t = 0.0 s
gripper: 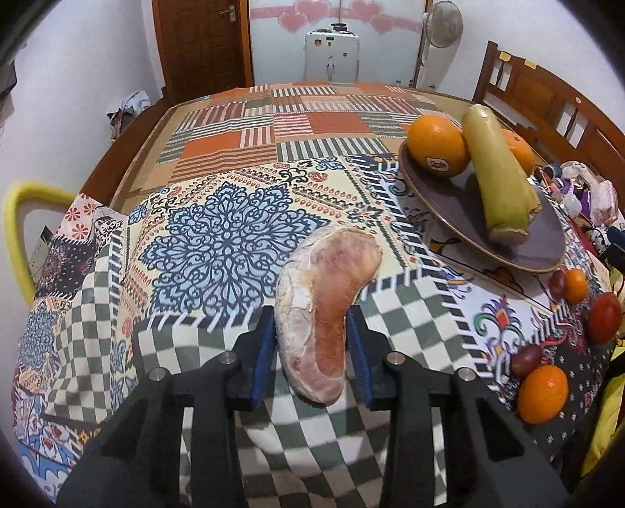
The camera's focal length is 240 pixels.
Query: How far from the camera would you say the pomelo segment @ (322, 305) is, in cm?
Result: 11.3 cm
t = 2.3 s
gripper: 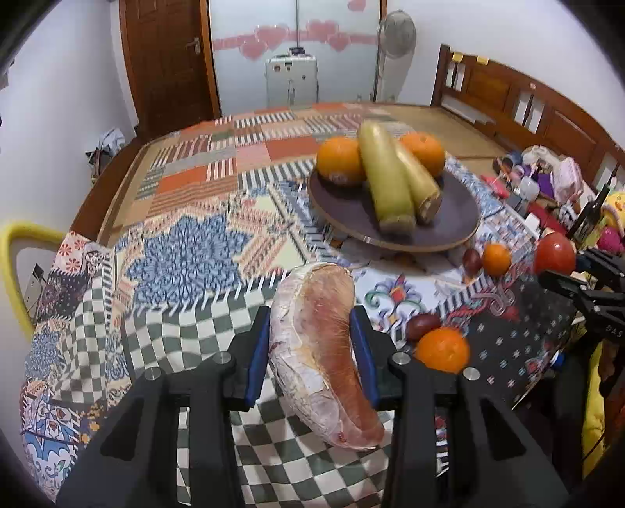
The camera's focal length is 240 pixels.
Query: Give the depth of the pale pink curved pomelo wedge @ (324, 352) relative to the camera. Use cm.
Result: 10.2 cm
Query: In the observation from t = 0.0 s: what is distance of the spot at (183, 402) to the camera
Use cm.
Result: 6.0 cm
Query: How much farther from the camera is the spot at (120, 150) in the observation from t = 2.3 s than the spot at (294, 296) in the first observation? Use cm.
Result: 57.4 cm
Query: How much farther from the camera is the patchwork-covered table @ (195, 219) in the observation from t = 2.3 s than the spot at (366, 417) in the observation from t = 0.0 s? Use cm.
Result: 15.9 cm
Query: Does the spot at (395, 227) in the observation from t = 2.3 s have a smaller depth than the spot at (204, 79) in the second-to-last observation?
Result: yes
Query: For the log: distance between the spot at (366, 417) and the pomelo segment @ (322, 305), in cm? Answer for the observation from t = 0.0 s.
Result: 6.3 cm
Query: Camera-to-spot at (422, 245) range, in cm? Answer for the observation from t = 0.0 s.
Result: 16.1 cm
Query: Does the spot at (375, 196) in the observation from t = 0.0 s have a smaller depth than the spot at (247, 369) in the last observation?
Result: no
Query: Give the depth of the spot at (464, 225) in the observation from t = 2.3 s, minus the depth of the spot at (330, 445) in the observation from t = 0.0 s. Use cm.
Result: 12.0 cm
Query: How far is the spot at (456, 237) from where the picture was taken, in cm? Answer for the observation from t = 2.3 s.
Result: 19.6 cm
